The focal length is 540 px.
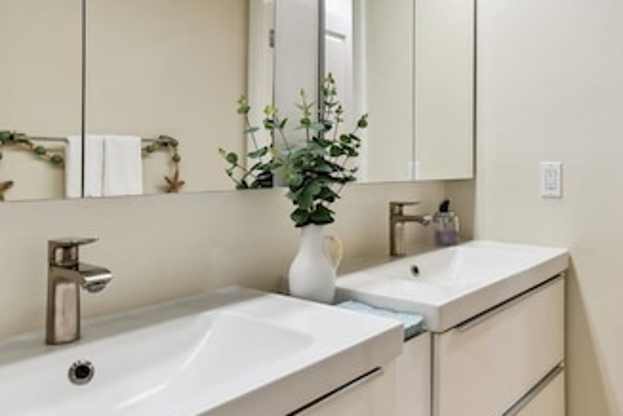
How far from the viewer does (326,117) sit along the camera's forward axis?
61.4 inches

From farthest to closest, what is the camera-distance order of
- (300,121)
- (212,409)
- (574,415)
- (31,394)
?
(574,415), (300,121), (31,394), (212,409)

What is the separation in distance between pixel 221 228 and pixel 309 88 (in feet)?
1.47

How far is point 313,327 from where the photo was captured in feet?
3.49

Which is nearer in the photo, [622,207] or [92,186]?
[92,186]

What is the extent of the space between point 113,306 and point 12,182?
0.32 meters

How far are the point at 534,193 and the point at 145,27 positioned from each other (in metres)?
1.34

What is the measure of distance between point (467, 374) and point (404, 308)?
244mm

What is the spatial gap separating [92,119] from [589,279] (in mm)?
1505

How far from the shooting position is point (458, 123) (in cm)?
195

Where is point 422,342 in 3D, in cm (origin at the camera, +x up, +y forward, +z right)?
(-29, 120, 25)

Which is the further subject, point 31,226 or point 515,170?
point 515,170

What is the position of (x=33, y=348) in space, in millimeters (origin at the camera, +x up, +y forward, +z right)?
(-224, 1030, -450)

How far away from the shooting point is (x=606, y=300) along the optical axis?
167cm

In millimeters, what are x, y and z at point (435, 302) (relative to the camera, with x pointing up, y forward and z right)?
(-206, 1212, 281)

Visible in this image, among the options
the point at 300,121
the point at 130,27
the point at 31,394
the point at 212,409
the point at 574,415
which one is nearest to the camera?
the point at 212,409

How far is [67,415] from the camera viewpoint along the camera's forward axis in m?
0.96

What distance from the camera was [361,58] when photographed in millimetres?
1648

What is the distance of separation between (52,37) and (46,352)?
54 cm

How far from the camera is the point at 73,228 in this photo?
1.13 m

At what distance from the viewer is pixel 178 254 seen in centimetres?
130

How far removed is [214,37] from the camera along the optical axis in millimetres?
1273

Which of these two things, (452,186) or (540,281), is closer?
(540,281)
